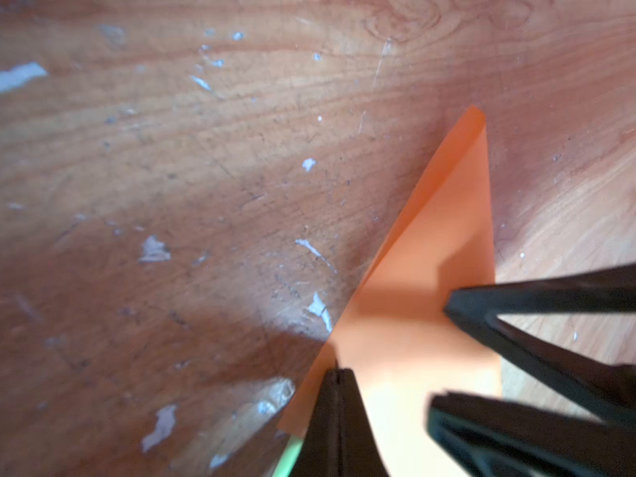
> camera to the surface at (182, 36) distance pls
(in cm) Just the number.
7.3
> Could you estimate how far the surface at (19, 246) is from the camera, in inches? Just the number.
2.4
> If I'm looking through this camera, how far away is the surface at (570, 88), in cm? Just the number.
17.6
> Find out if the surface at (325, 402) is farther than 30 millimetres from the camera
yes
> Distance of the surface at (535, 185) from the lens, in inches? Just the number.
6.2
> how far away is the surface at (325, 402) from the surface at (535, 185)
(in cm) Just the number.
17.5
